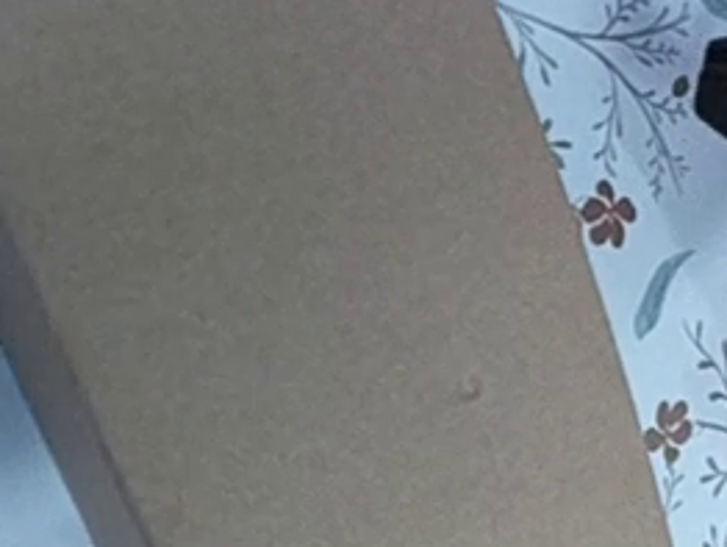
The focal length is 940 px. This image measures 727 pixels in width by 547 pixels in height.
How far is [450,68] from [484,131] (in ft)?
0.039

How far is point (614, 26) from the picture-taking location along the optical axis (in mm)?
242

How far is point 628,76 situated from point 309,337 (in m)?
0.146

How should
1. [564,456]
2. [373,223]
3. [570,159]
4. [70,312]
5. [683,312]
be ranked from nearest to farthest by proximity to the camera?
[70,312], [373,223], [564,456], [570,159], [683,312]

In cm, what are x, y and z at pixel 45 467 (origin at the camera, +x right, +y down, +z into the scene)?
(-5.8, 3.8, 16.8)

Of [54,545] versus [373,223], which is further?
[54,545]

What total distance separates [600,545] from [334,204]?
83 mm

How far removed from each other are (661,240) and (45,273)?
0.180 meters

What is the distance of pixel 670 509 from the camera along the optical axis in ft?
0.831

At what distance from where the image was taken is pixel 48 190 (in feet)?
0.387

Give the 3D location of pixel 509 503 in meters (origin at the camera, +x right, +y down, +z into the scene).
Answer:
(0.025, 0.039, 0.157)

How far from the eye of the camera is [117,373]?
0.123 meters

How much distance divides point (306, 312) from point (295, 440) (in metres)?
0.019

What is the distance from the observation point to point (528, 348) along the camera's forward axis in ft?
0.519

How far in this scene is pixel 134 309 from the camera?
0.124 m

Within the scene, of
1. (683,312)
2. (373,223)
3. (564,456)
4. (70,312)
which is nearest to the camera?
(70,312)

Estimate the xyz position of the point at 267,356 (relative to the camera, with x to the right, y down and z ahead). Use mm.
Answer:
(-13, 12, 134)

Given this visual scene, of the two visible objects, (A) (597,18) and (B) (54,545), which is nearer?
(B) (54,545)

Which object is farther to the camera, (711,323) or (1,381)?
(711,323)

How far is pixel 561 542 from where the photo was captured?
16.3 cm

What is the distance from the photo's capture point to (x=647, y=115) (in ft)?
0.814

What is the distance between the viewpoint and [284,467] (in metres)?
0.136
